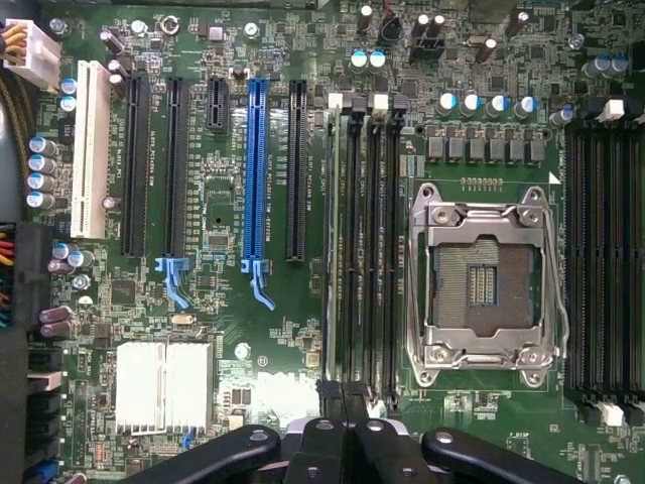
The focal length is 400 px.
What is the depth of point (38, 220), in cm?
20.1
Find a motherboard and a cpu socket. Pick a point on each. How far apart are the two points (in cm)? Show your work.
Motherboard: pixel (435, 269), depth ≈ 20.0 cm
Cpu socket: pixel (485, 305), depth ≈ 20.1 cm
Difference across the image ≈ 3.1 cm
Depth difference = 20.1 − 20.0 = 0.1 cm
Distance = √(difference across the image² + depth difference²) = √(3.1² + 0.1²) = 3.1 cm
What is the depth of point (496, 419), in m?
0.202
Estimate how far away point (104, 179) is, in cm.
19.9
